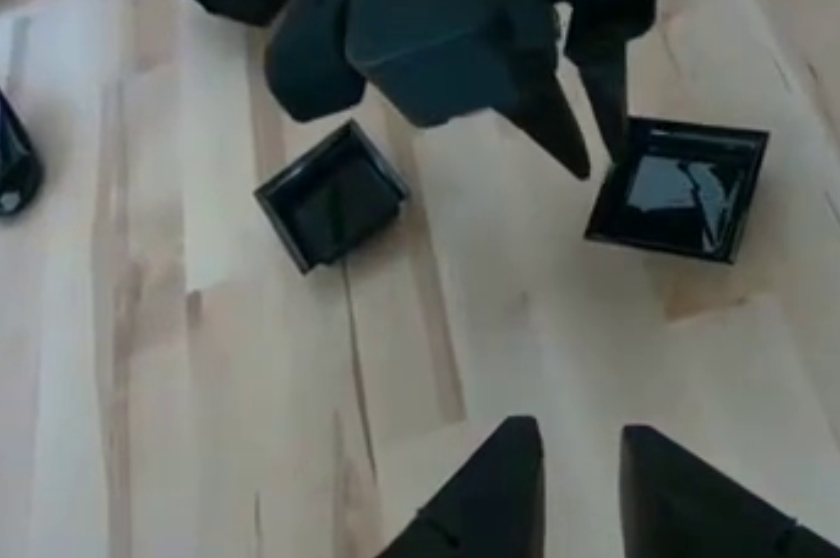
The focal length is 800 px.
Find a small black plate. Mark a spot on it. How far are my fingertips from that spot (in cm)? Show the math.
Where the fingertips would meet: pixel (587, 457), depth ≈ 11.0 cm
Small black plate: pixel (679, 189), depth ≈ 33.1 cm
Forward = object depth - fingertip depth = 33.1 - 11.0 = 22.1 cm
Right of the fingertips ≈ 5.9 cm
Down from the fingertips ≈ -7.3 cm
Straight-line distance = √(forward² + right² + down²) = √(22.1² + 5.9² + (-7.3)²) = 24.0 cm
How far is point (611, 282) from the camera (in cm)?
33.1
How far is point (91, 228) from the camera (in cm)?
43.7
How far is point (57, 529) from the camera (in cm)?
36.2
